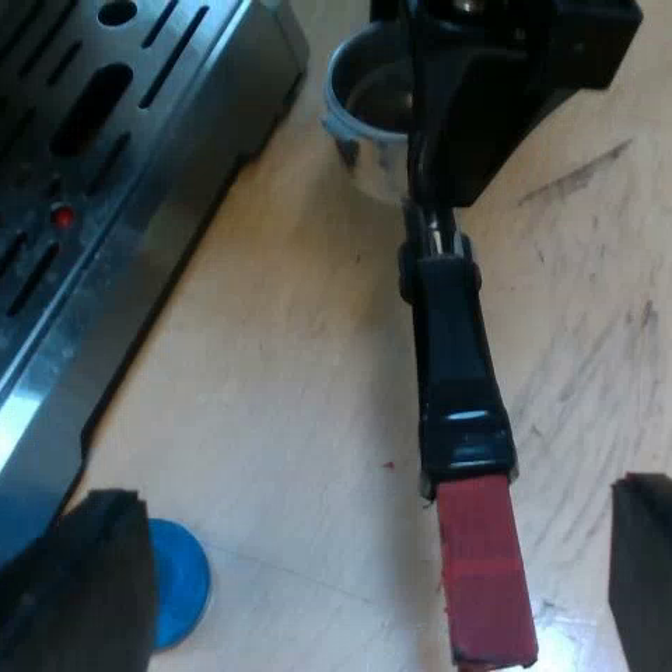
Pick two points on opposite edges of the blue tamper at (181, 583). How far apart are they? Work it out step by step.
Physical span ≈ 4.2 cm
Edge pixels: (179, 524), (183, 639)
Apparent span = √((183 − 179)² + (639 − 524)²) = 115 px
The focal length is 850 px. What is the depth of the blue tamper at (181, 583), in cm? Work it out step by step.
Distance from the camera = focal length × physical span ÷ apparent span = 850 × 4.2 ÷ 115 = 31.0 cm
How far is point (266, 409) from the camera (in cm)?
36.4
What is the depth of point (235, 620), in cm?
32.6
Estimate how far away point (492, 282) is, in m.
0.386
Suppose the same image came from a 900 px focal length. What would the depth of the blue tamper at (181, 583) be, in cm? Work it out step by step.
Distance from the camera = focal length × physical span ÷ apparent span = 900 × 4.2 ÷ 115 = 32.9 cm
